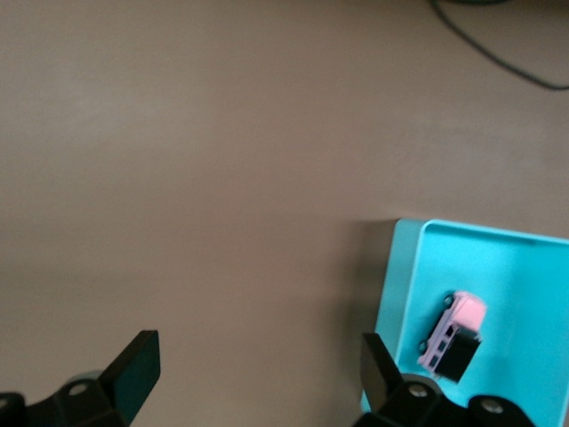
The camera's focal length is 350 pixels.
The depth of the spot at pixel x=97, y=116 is 457 mm.
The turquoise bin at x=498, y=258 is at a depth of 524 mm.
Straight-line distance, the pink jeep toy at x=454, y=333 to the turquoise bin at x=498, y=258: 138 mm.
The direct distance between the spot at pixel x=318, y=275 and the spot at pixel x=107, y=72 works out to 401 mm.
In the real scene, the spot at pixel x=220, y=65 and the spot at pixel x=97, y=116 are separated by 179 mm, point to point.
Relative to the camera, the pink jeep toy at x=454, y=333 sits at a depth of 486 mm.
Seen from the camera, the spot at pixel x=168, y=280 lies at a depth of 490 mm.
